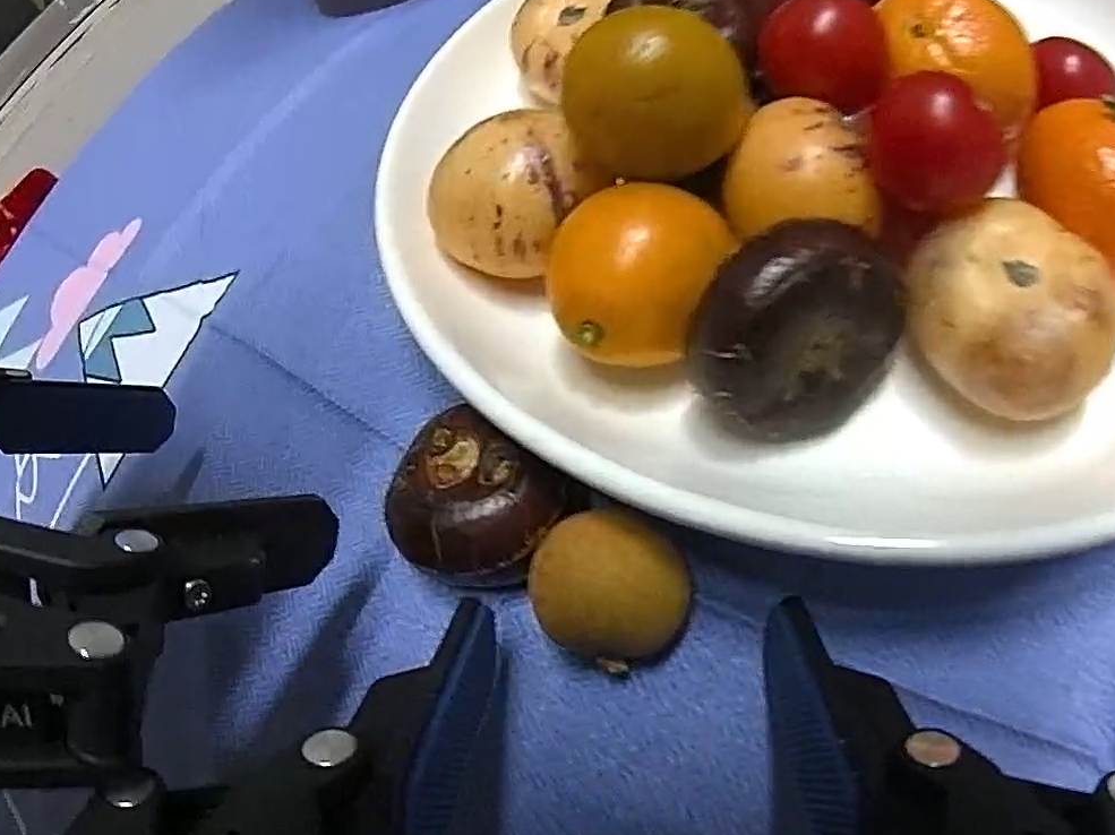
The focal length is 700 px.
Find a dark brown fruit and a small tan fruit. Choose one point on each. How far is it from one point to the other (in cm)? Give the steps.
Dark brown fruit: pixel (475, 509), depth ≈ 12.8 cm
Small tan fruit: pixel (611, 588), depth ≈ 11.5 cm
Difference in the image plane ≈ 2.8 cm
Depth difference = 12.8 − 11.5 = 1.3 cm
Straight-line distance = √(difference in the image plane² + depth difference²) = √(2.8² + 1.3²) = 3.1 cm
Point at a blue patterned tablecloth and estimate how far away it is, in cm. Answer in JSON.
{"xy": [1036, 719], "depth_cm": 10.7}
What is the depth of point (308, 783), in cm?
6.8
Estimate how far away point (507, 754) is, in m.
0.127
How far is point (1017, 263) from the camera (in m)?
0.108
